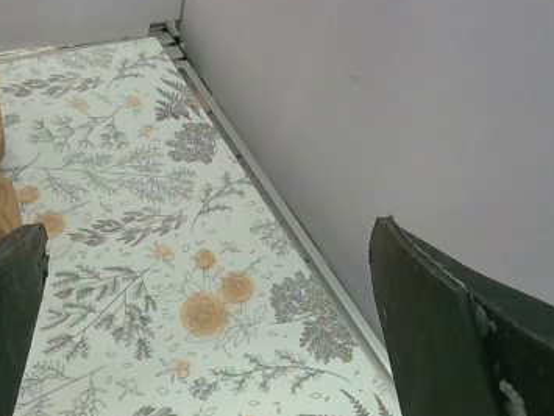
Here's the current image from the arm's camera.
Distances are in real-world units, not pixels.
- How far from the point at 94,298 is the point at 170,136?
- Approximately 205 mm.
- How far from the point at 456,315 is the point at 219,11?
- Approximately 632 mm.
- How far from the point at 130,285 is the point at 272,222?
- Approximately 155 mm.
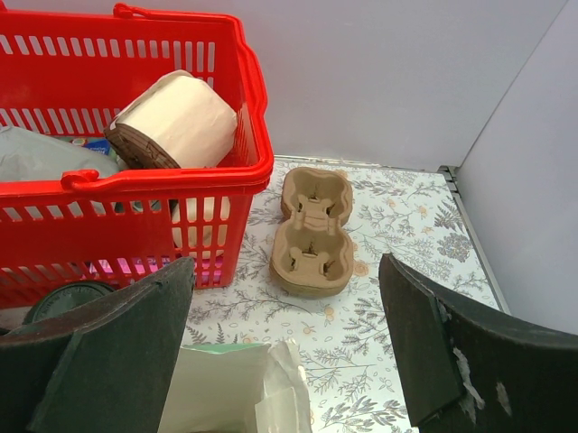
- How far from the point at 86,82 is the point at 442,72?
- Approximately 541 mm.
- How far from the point at 212,407 is the point at 347,390?
- Approximately 196 mm.
- How far from the point at 361,41 is the point at 450,279?
- Approximately 386 mm.
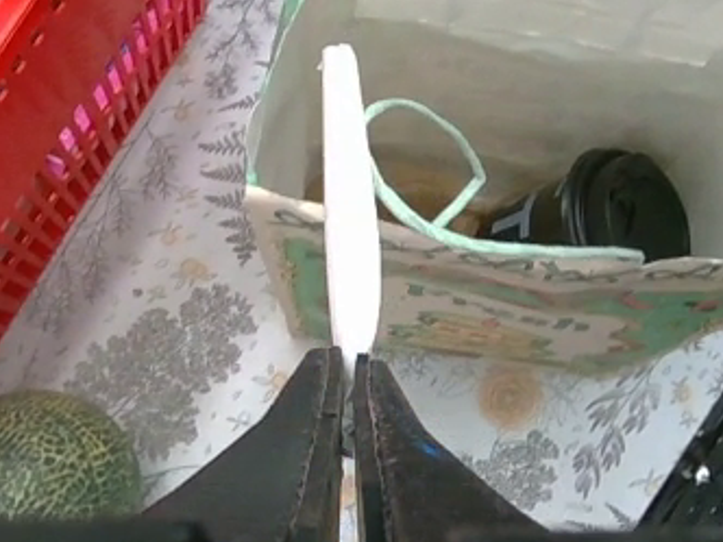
- How far from the point at 586,440 is the point at 125,390?
- Approximately 293 mm.
- How far from the point at 586,75 is the point at 96,29?
- Approximately 248 mm.
- How far from the point at 554,238 is the point at 571,103?
- Approximately 68 mm.
